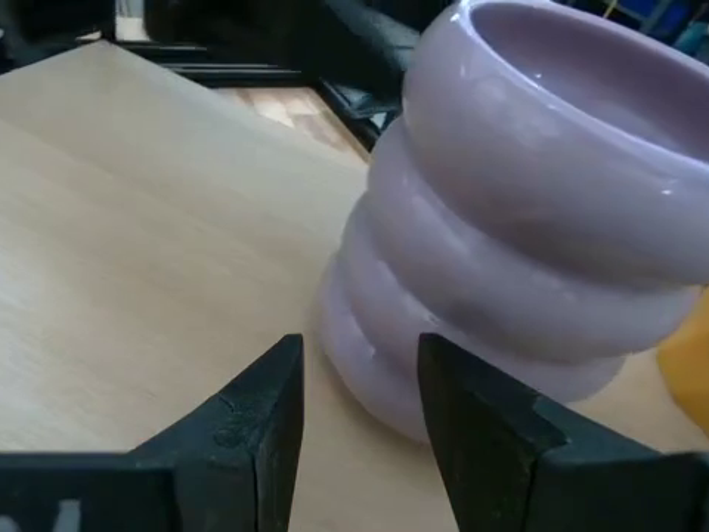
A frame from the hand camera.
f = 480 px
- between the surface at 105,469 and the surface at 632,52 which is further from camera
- the surface at 632,52
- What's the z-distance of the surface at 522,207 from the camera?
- about 87 millimetres
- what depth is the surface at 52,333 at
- about 139 millimetres
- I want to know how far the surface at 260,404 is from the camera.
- about 71 millimetres
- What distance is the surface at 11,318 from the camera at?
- about 138 millimetres
